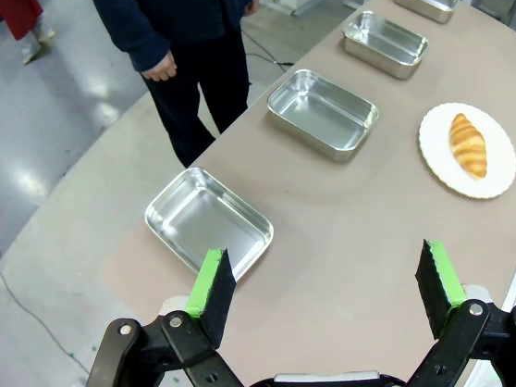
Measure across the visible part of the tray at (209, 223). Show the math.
Physical size ≈ 12.9 cm
Edges: (181, 258), (236, 194)
Size in pixels = √((236 - 181)² + (258 - 194)²) = 84 px
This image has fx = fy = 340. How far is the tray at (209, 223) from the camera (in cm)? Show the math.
Distance = focal length × physical size / size in pixels = 340 × 12.9 / 84 = 52.2 cm
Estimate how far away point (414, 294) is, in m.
0.485
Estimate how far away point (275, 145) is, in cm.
61.2
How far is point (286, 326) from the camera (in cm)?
46.0
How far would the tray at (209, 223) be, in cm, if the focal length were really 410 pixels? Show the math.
Distance = focal length × physical size / size in pixels = 410 × 12.9 / 84 = 63.0 cm
